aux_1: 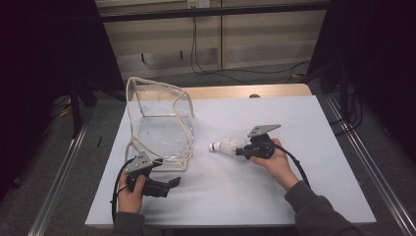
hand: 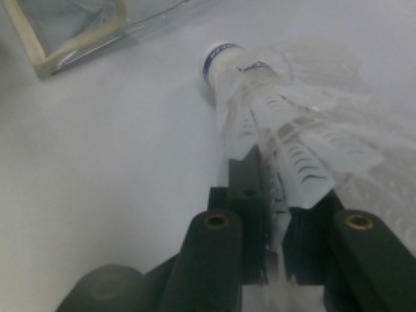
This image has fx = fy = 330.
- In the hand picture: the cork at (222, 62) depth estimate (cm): 16.9
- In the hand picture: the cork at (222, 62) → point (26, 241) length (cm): 12.5
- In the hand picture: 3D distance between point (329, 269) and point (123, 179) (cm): 11.0
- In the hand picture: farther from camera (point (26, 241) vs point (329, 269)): point (26, 241)
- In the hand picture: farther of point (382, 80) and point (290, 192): point (382, 80)
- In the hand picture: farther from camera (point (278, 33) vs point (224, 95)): point (278, 33)
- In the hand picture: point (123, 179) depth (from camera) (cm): 15.9
